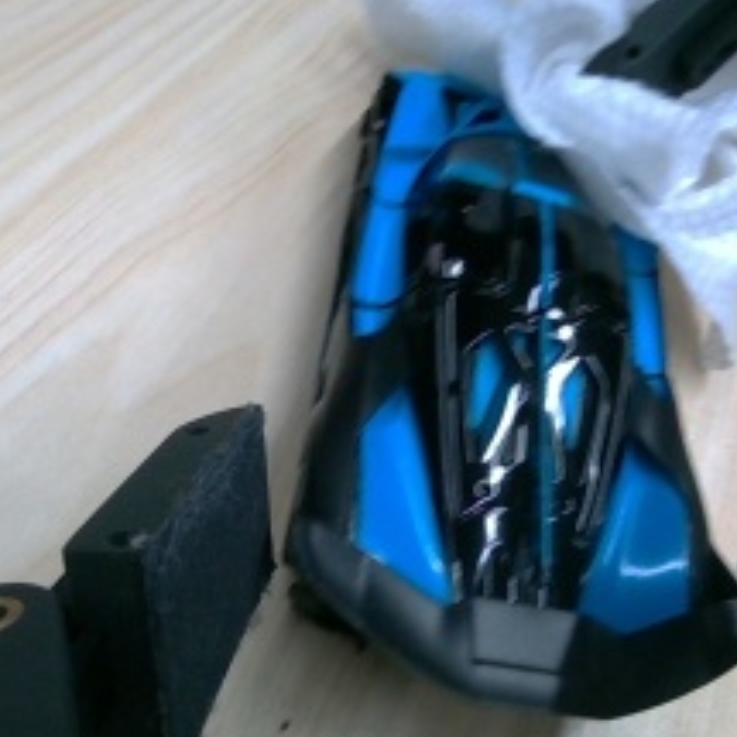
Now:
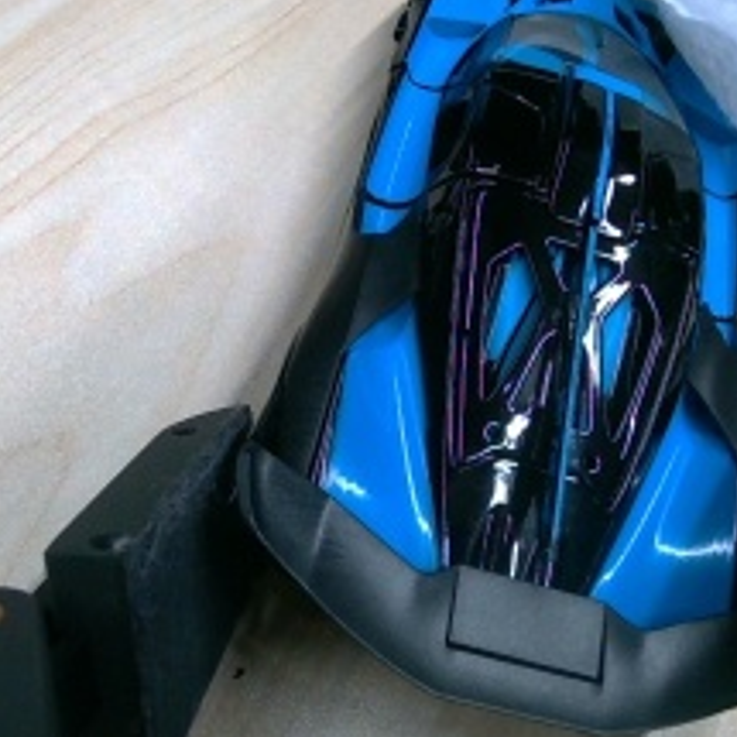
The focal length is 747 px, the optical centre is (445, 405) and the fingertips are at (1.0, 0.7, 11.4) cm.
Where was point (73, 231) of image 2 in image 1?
[112, 346]
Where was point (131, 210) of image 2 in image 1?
[161, 326]
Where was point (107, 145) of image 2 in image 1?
[136, 270]
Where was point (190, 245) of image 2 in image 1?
[212, 354]
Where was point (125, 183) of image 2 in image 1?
[153, 302]
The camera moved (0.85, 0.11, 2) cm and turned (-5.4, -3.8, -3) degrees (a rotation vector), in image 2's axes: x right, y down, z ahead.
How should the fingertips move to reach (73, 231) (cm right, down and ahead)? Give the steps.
Same point in image 1: (112, 346)
Lens distortion: small
Without the rotation = (112, 346) rotated by (5.4, 3.8, 3) degrees = (171, 261)
Shift in x = 171 − 73 = 98 px
Pixels from centre = 171 − 445 = -274 px
Depth = (focal length × move right − pixels from centre × move ahead) / shift = (747 × 0.85 − (-274) × 2) / 98 = (634.95 − (-548)) / 98 = 1182.95 / 98 = 12.1 cm
Right of the camera = (x − centre x) × depth / focal length = (73 − 445) × 12.1 / 747 = -6.0 cm
Down from the camera = (y − centre y) × depth / focal length = (231 − 405) × 12.1 / 747 = -2.8 cm
Offset = (right, down, depth) − fingertips = (-6.0, -2.8, 12.1) − (1.0, 0.7, 11.4) = (-7.0, -3.5, 0.7) cm
If I closed now, would that point be between the fingertips? no
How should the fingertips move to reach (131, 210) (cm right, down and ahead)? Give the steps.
Same point in image 1: (161, 326)
Lens distortion: small
Without the rotation = (161, 326) rotated by (5.4, 3.8, 3) degrees = (219, 243)
Shift in x = 219 − 131 = 88 px
Pixels from centre = 219 − 445 = -226 px
Depth = (focal length × move right − pixels from centre × move ahead) / shift = (747 × 0.85 − (-226) × 2) / 88 = (634.95 − (-452)) / 88 = 1086.95 / 88 = 12.4 cm
Right of the camera = (x − centre x) × depth / focal length = (131 − 445) × 12.4 / 747 = -5.2 cm
Down from the camera = (y − centre y) × depth / focal length = (210 − 405) × 12.4 / 747 = -3.2 cm
Offset = (right, down, depth) − fingertips = (-5.2, -3.2, 12.4) − (1.0, 0.7, 11.4) = (-6.2, -3.9, 1.0) cm
If I closed now, would that point be between the fingertips? no
